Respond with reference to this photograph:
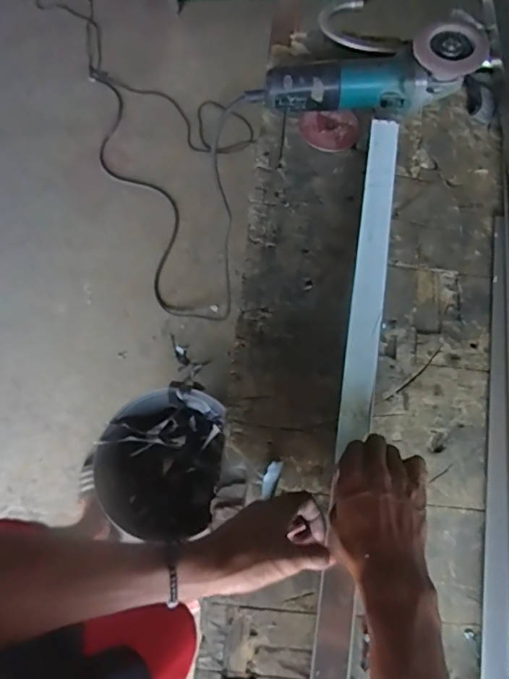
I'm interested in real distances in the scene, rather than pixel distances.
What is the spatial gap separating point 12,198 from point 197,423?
3.634ft

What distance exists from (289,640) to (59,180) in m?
1.642

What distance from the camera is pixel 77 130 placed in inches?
69.35

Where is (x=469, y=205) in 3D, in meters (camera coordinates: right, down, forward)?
(0.293, -0.183, 0.674)

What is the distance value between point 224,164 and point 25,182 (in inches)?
27.19

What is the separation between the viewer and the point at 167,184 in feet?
5.465

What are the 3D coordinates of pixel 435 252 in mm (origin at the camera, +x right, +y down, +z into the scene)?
(239, -114, 651)

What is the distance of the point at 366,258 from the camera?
0.601m

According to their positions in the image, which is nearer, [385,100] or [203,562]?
[203,562]

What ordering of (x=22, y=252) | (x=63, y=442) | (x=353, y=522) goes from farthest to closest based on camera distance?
1. (x=22, y=252)
2. (x=63, y=442)
3. (x=353, y=522)

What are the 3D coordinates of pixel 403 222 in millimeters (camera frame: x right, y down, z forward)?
(201, -157, 666)

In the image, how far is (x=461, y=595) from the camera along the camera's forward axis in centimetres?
52.0

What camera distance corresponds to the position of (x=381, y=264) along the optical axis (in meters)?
0.597

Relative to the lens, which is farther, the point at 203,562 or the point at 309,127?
the point at 309,127

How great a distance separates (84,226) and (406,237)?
4.214 feet

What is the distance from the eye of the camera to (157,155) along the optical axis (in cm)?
169.8

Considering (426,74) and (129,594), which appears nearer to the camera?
(129,594)

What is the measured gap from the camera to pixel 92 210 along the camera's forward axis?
5.488ft

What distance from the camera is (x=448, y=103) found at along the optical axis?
0.726 m

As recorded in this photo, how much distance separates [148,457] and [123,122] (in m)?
1.241

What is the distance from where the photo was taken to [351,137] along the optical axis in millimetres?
714

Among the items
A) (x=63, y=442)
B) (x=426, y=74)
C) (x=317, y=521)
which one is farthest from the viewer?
(x=63, y=442)

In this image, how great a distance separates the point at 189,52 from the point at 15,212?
0.922m
